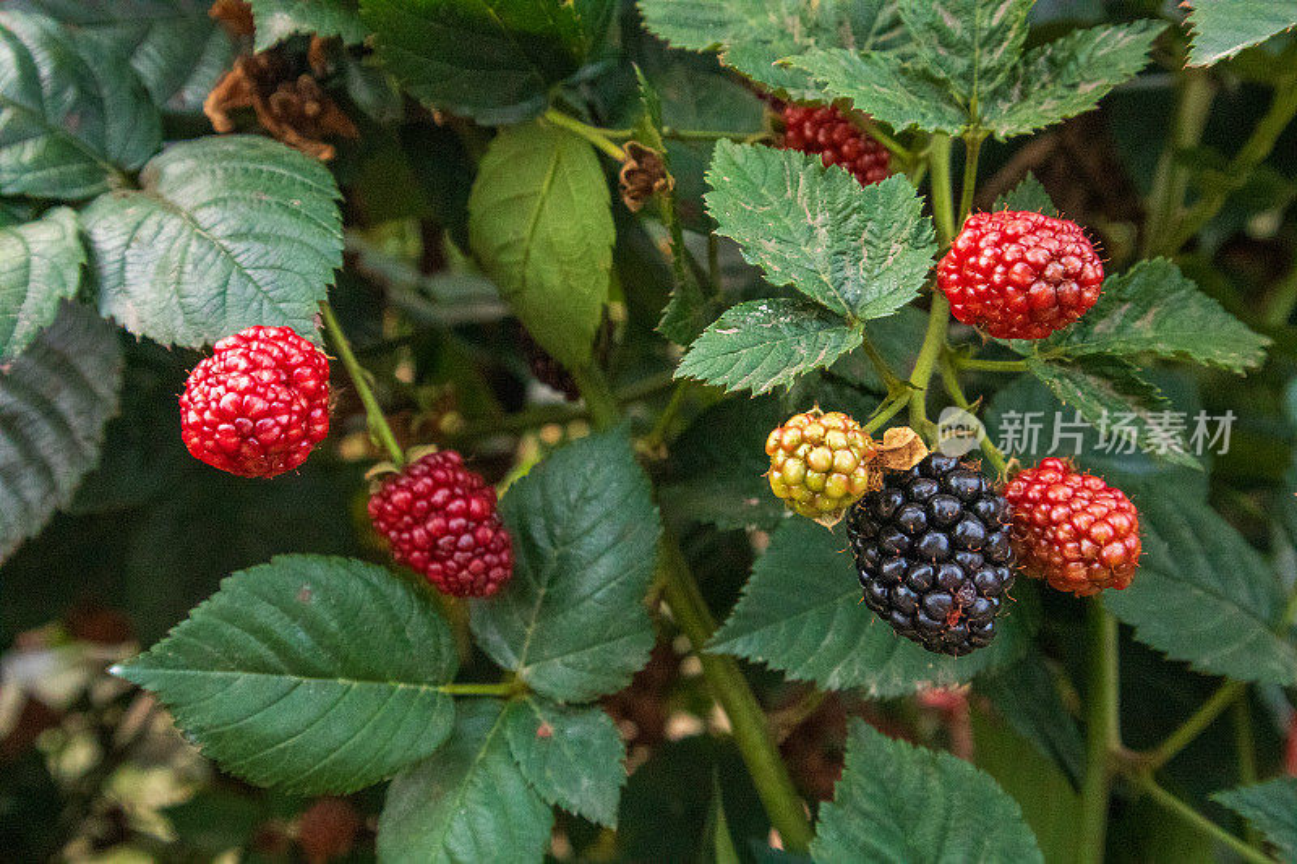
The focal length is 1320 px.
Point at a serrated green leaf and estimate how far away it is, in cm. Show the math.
Pixel: (308, 675)
Edges: (117, 671), (451, 675)
Span in pixels = sqrt((451 - 117)**2 + (675 - 671)**2) = 334 px
True span ~ 4.9 cm
Distance = focal length * true span / span in pixels = 1320 * 4.9 / 334 = 19.4 cm
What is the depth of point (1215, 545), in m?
0.230
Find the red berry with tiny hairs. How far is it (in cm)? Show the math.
Pixel: (1020, 274)
Edges: (937, 273), (1103, 274)
Span in pixels = sqrt((1103 - 937)**2 + (274 - 273)**2) = 166 px
True span ~ 2.0 cm
Distance = focal length * true span / span in pixels = 1320 * 2.0 / 166 = 15.9 cm
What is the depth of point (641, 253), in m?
0.234
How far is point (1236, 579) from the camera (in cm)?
23.1
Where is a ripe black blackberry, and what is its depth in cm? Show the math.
Pixel: (934, 553)
Edges: (915, 466), (957, 655)
Span in pixels = sqrt((957 - 915)**2 + (655 - 466)**2) = 194 px
True span ~ 2.4 cm
Distance = focal length * true span / span in pixels = 1320 * 2.4 / 194 = 16.3 cm
